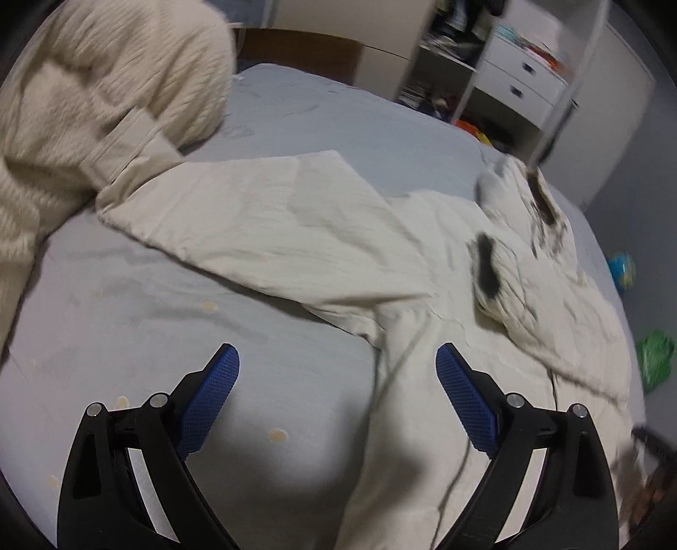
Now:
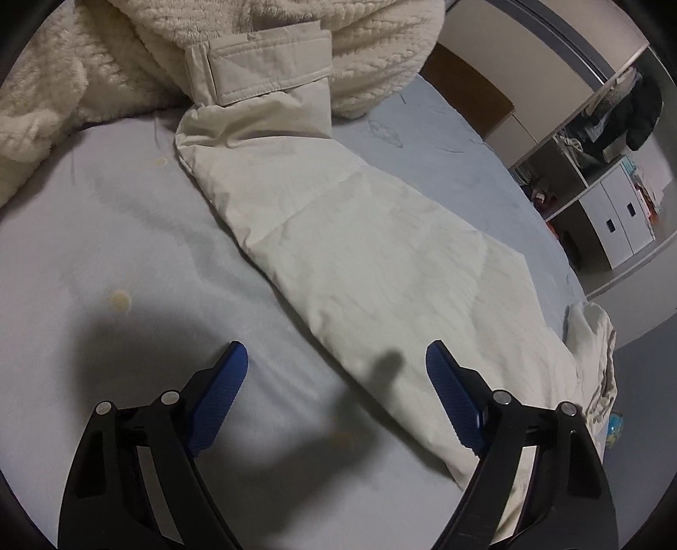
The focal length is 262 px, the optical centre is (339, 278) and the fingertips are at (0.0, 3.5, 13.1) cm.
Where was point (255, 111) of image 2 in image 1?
[127, 176]
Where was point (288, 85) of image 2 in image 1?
[136, 153]
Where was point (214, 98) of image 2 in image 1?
[106, 181]
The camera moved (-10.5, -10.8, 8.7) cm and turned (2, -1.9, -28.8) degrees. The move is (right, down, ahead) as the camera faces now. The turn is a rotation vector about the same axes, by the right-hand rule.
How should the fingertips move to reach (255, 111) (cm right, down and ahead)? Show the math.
Same point in image 1: (127, 176)
Lens distortion: too large to triangulate
Estimated depth: about 16.2 cm
Right of the camera: about -6.4 cm
Down from the camera: about -12.6 cm
Offset = (right, down, depth) - fingertips = (-6.4, -12.6, 16.2) - (0.0, 3.5, 13.1) = (-6.4, -16.1, 3.1) cm
Would the fingertips close on that exact spot? no
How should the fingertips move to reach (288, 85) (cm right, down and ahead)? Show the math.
Same point in image 1: (136, 153)
Lens distortion: too large to triangulate
Estimated depth: about 16.3 cm
Right of the camera: about -4.0 cm
Down from the camera: about -15.2 cm
Offset = (right, down, depth) - fingertips = (-4.0, -15.2, 16.3) - (0.0, 3.5, 13.1) = (-4.0, -18.7, 3.2) cm
Would the fingertips close on that exact spot? no
